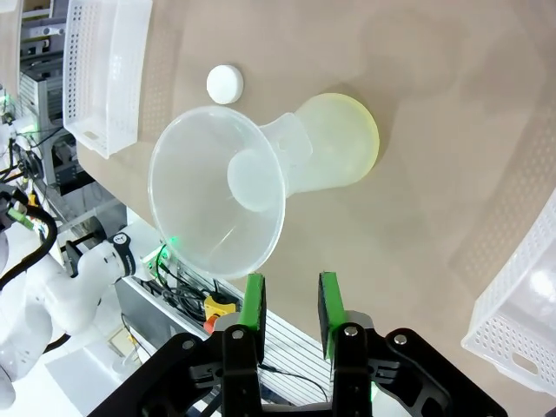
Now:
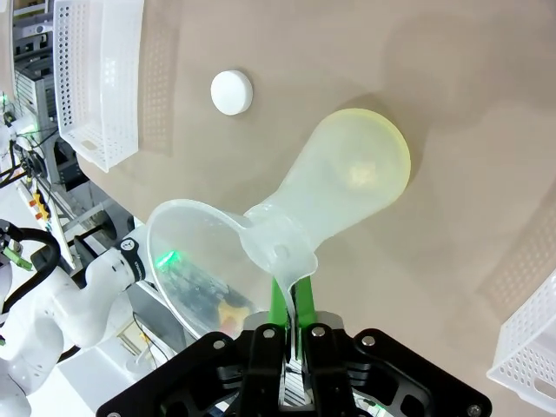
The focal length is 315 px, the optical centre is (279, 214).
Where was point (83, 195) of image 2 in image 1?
[77, 202]
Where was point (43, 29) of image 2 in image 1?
[50, 31]
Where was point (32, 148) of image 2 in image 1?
[31, 148]
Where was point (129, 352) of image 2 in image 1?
[117, 354]
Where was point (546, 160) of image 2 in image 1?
[505, 134]
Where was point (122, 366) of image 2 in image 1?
[109, 367]
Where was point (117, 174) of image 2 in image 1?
[115, 164]
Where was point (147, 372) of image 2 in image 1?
[131, 372]
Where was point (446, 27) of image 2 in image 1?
[409, 22]
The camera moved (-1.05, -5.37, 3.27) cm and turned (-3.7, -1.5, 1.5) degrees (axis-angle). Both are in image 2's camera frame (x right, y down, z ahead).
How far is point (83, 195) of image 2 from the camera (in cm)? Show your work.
In image 1: (77, 202)
Lens distortion: too large to triangulate
Depth by eye ≈ 267.8 cm
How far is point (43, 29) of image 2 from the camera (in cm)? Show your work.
In image 1: (50, 31)
Lens distortion: too large to triangulate
Depth by eye ≈ 91.2 cm
